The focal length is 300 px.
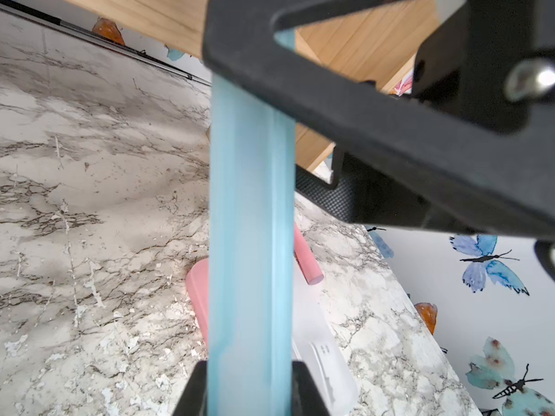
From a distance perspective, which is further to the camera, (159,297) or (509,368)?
(509,368)

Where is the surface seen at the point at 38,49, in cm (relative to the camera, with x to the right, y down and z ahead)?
(-32.7, -20.3, 38.1)

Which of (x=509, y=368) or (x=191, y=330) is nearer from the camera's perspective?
(x=191, y=330)

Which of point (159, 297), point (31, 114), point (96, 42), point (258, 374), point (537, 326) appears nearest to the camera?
point (258, 374)

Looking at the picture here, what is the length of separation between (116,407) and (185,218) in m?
0.204

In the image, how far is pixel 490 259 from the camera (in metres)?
0.632

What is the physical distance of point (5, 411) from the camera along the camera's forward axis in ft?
0.602

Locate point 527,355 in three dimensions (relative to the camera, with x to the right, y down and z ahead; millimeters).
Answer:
(433, 242, 589)

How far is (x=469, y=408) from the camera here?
1.812ft

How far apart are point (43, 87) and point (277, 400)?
44.5 centimetres

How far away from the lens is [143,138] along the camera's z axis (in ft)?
1.363

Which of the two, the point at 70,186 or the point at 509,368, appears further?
the point at 509,368

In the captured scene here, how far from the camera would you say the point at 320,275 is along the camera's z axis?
0.458 m

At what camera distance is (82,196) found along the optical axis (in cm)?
30.4

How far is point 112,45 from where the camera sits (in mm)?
497

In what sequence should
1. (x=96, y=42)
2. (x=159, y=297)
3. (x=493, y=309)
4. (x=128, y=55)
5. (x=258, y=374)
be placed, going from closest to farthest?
(x=258, y=374), (x=159, y=297), (x=96, y=42), (x=128, y=55), (x=493, y=309)

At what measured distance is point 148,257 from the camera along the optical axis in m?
0.315

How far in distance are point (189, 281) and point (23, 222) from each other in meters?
0.161

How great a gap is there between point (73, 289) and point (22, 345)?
0.052m

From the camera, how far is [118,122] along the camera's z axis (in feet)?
1.319

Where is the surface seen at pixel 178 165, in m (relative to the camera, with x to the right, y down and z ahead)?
(-0.146, -0.058, 0.429)

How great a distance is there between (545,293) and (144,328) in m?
0.656

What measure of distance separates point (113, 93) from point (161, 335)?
0.338 m
